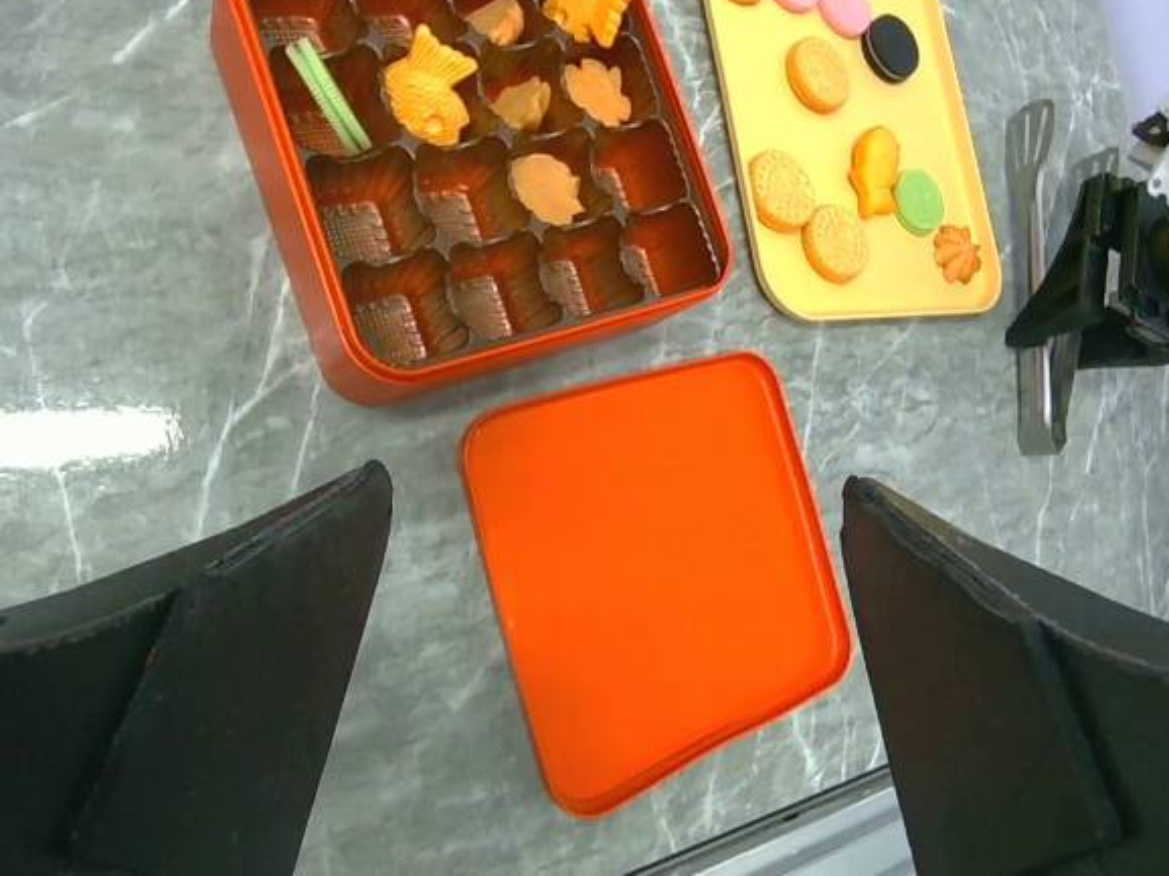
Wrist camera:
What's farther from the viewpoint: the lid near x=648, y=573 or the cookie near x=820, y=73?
The cookie, it's more distant.
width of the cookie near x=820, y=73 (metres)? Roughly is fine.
The cookie near x=820, y=73: about 0.05 metres.
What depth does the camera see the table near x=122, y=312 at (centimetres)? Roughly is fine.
Roughly 29 centimetres.
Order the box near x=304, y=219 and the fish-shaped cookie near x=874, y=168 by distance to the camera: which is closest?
The box is in front.
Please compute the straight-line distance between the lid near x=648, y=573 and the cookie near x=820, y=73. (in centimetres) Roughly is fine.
It's about 33 centimetres.
